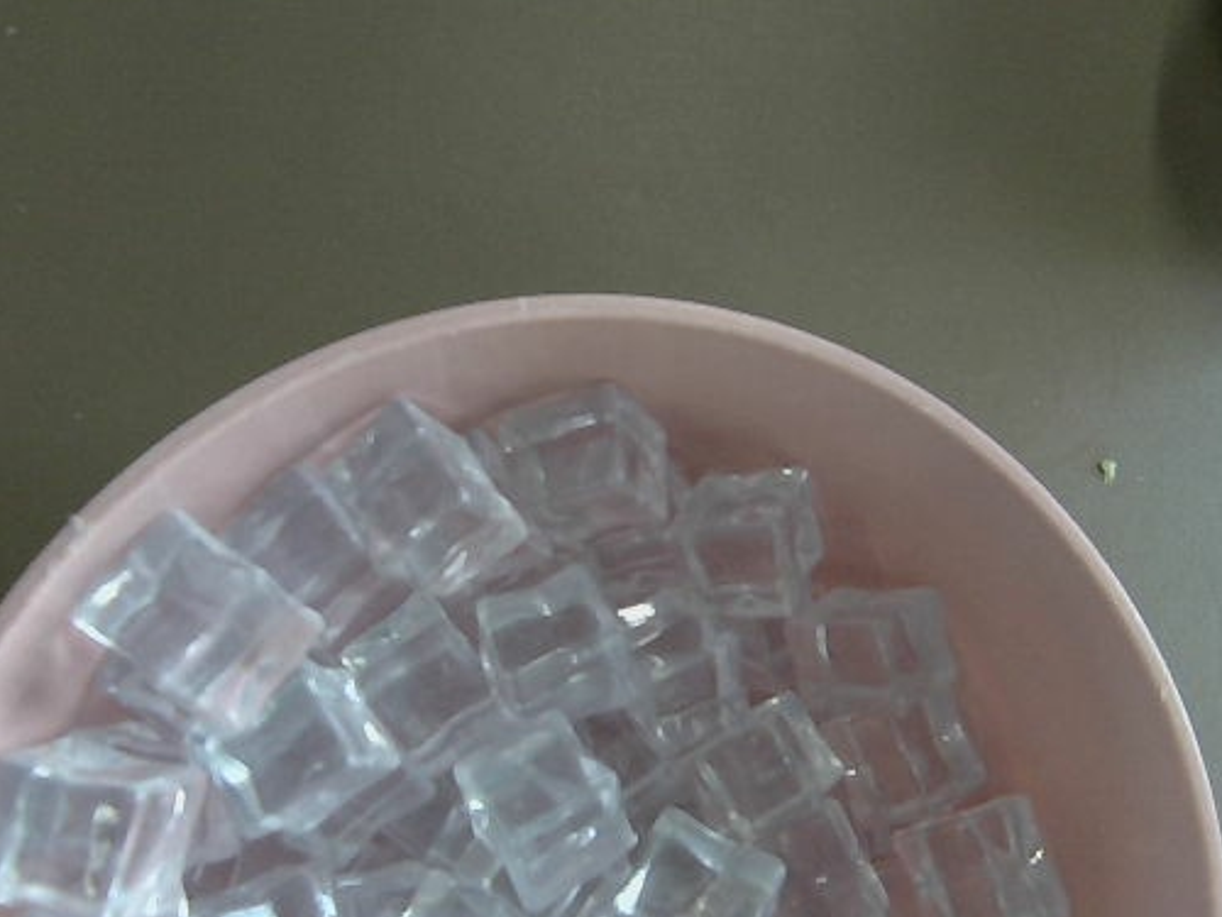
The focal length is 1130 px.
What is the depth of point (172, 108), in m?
0.252
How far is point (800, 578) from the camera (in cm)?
21.5
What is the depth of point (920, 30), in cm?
29.5
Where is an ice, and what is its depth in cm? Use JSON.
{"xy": [206, 632], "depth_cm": 16.4}
